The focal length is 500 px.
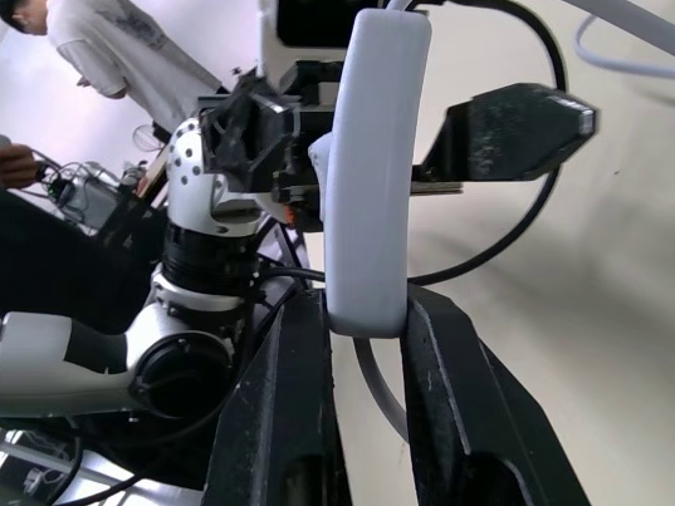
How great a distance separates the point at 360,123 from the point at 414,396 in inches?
1.79

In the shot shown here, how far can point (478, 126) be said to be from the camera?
0.157 meters

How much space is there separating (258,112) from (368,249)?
0.118 meters

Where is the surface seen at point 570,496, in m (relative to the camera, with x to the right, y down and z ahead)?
(0.027, 0.029, 0.059)

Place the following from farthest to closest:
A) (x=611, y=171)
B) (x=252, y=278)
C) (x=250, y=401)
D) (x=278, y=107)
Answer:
(x=252, y=278), (x=611, y=171), (x=278, y=107), (x=250, y=401)

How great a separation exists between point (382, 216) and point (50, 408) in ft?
1.088

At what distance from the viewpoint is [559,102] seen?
12.3cm

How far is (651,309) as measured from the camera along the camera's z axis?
202 millimetres

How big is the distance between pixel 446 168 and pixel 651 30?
0.074 m

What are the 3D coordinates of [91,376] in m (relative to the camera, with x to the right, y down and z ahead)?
(-0.168, 0.084, 0.327)

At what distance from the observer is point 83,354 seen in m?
0.328

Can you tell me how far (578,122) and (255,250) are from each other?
0.870 ft

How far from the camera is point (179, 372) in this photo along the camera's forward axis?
333 millimetres

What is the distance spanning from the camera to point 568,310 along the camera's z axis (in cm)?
22.9

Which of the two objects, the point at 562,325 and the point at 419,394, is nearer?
the point at 419,394

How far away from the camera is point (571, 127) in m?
0.119

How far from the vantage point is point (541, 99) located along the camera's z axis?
130 millimetres

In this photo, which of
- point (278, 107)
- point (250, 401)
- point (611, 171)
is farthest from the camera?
point (611, 171)

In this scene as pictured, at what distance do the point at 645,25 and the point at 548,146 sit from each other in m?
0.032

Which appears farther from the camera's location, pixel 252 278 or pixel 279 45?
pixel 252 278

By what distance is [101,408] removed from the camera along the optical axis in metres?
0.338

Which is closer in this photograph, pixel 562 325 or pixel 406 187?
pixel 406 187

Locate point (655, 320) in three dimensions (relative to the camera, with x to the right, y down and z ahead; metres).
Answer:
(0.125, 0.027, 0.200)
